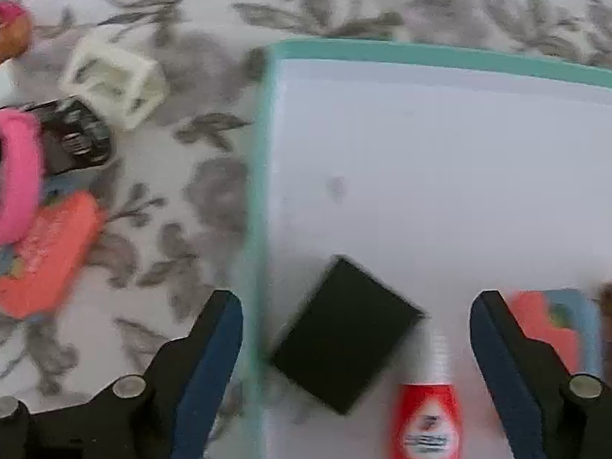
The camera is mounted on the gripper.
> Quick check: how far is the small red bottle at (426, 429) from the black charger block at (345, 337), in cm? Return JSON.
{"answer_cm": 5.1}
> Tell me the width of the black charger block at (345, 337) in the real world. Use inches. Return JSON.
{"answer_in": 1.5}
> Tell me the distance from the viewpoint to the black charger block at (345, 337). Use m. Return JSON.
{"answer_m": 0.158}
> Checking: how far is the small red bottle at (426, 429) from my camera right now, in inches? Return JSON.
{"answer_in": 6.1}
